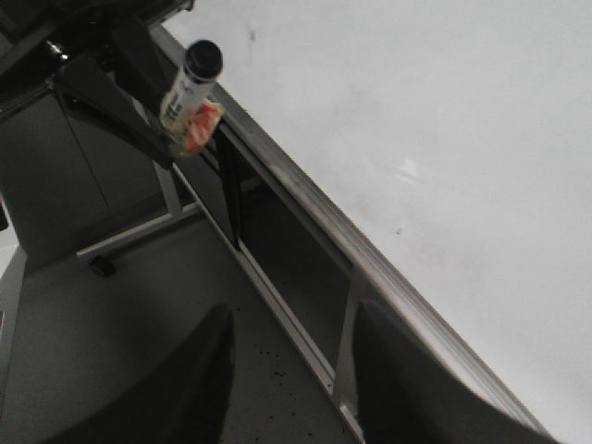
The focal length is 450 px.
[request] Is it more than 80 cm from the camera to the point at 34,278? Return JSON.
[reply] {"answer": true}
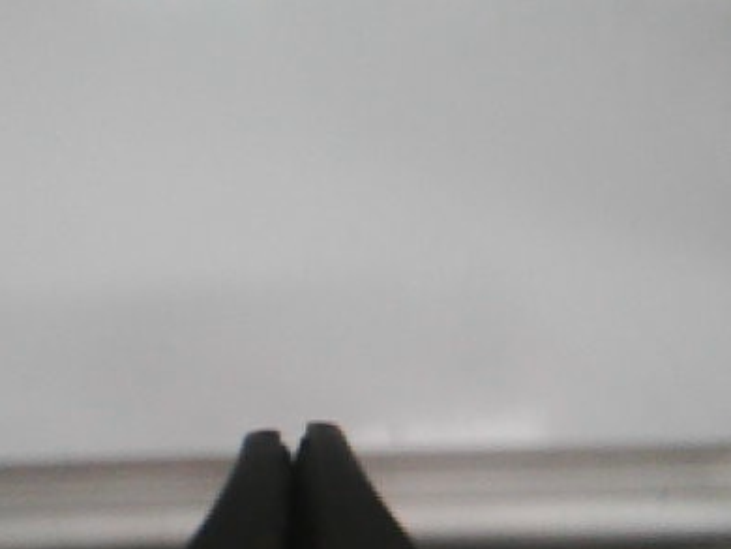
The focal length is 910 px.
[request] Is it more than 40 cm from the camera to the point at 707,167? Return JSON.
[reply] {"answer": false}
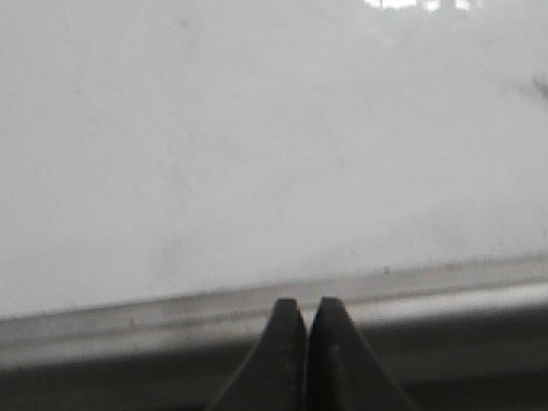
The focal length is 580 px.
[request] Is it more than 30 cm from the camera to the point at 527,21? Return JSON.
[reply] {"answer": false}
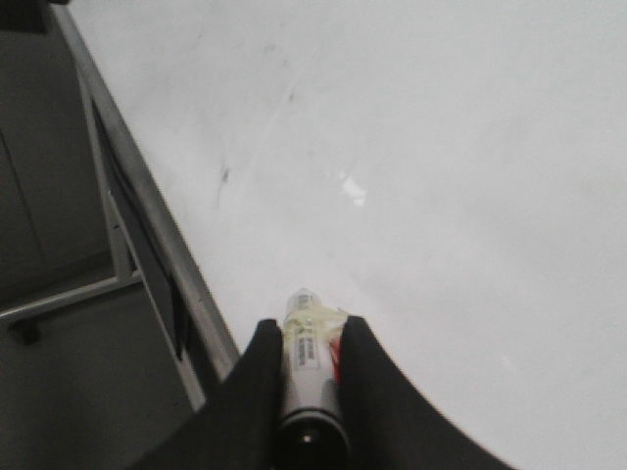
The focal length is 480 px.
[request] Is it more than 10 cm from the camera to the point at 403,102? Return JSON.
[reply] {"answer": true}
